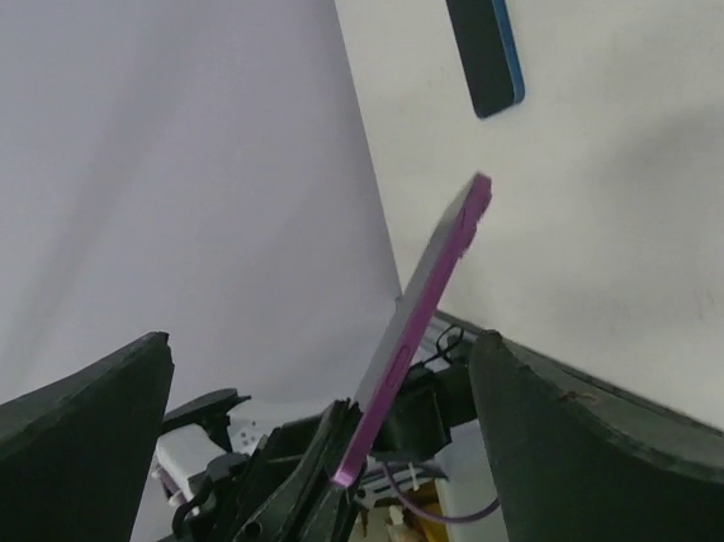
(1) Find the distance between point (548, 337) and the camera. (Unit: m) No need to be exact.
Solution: 0.48 m.
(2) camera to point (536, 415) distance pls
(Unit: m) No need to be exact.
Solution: 0.10 m.
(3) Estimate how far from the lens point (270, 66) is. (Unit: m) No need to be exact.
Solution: 0.79 m.
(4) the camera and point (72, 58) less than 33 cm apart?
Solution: No.
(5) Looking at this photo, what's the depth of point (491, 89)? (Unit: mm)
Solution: 442 mm.
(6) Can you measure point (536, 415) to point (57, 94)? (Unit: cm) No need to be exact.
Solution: 81 cm.
